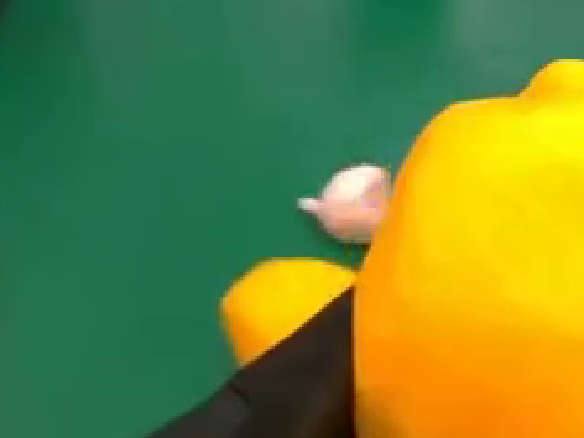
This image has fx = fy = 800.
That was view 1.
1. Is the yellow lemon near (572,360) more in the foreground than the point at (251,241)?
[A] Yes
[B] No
A
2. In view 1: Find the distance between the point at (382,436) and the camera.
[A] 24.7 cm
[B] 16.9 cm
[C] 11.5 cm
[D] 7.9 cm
D
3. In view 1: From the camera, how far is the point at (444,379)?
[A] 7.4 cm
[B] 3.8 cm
A
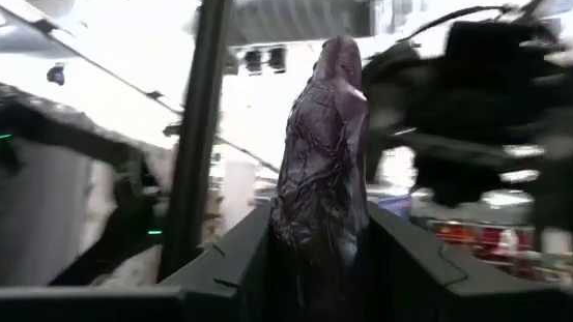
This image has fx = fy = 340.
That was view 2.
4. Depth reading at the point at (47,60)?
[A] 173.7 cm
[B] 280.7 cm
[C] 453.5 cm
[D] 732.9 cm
B
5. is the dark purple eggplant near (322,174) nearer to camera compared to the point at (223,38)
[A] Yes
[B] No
A
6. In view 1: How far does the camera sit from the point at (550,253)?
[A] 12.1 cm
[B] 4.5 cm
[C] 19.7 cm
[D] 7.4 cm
D
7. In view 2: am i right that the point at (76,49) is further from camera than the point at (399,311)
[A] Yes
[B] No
A
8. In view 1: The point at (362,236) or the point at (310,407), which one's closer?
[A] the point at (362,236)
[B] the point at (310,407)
B
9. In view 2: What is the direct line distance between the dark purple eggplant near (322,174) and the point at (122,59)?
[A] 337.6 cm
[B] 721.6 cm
A
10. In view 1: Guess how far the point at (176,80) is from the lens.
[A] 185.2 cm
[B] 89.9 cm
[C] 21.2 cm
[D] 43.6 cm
D
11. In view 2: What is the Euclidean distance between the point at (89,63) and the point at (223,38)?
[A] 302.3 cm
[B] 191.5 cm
A
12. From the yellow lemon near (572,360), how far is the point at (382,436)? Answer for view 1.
2.1 cm
